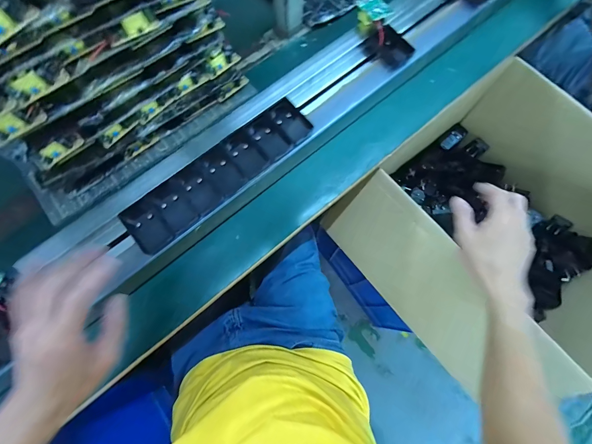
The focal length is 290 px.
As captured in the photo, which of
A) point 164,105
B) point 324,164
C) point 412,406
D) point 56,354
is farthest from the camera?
point 412,406

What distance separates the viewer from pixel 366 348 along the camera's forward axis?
1.10 meters

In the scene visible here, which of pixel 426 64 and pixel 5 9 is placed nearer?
pixel 5 9

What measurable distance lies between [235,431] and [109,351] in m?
0.18

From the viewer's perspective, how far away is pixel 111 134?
17.40 inches

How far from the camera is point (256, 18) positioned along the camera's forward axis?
0.64 metres

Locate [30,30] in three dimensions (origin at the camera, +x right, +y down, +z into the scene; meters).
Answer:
(-0.281, -0.203, 0.303)

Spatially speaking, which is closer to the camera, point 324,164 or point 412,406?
point 324,164

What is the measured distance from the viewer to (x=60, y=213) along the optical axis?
455 mm

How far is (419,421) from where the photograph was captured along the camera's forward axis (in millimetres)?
950

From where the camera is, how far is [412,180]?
2.607 feet

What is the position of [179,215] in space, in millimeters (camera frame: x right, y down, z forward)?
(-165, -10, 407)

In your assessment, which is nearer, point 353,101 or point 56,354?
point 56,354

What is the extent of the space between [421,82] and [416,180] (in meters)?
0.30

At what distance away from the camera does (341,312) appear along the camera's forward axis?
1103mm

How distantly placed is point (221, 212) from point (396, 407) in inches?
37.99

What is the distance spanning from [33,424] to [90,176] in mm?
337

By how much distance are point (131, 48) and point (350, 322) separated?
1035mm

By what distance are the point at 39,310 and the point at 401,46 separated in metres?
0.60

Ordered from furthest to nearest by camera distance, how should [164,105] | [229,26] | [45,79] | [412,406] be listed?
1. [412,406]
2. [229,26]
3. [164,105]
4. [45,79]

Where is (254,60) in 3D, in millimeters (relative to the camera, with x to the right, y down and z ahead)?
(-79, -306, 546)

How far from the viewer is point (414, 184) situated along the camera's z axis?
0.79 metres

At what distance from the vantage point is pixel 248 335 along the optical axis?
0.53 metres
